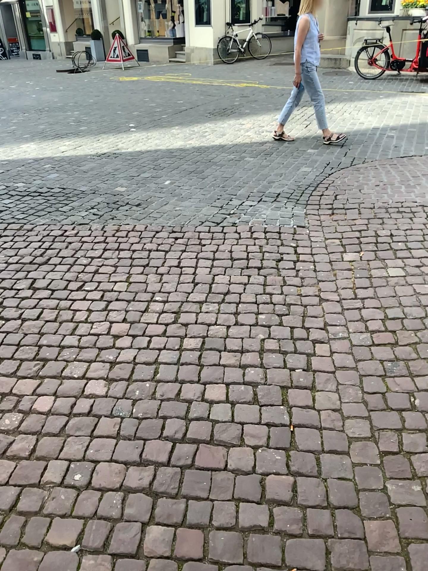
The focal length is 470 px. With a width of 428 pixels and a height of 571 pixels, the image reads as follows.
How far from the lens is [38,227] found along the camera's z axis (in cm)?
383

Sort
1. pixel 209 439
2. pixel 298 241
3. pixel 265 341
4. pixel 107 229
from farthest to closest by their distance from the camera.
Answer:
pixel 107 229
pixel 298 241
pixel 265 341
pixel 209 439

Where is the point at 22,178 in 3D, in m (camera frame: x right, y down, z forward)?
(-1.98, -1.04, 4.89)

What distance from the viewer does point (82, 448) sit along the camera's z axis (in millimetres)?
1811

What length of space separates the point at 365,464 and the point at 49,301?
6.41 ft

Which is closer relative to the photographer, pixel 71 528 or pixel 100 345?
pixel 71 528

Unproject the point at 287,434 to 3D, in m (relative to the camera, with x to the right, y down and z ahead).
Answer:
(0.29, 0.61, 1.85)

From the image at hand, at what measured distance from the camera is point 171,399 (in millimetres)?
2049

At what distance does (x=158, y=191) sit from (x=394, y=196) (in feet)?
6.95

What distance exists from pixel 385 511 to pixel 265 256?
1.94m

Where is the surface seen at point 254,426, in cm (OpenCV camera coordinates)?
(16, 59, 189)

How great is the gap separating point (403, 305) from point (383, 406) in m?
0.80

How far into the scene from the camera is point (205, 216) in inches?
154

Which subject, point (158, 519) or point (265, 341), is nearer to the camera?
point (158, 519)

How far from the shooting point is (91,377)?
86.2 inches

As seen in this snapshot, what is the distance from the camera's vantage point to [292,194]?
432cm

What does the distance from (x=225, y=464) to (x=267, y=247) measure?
1.90 metres

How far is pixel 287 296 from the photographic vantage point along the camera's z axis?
276cm

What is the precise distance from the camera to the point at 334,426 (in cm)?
188

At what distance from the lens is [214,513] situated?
156 cm

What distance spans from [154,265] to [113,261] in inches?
11.8

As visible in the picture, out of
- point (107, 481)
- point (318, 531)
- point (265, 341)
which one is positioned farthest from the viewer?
point (265, 341)

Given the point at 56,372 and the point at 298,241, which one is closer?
the point at 56,372
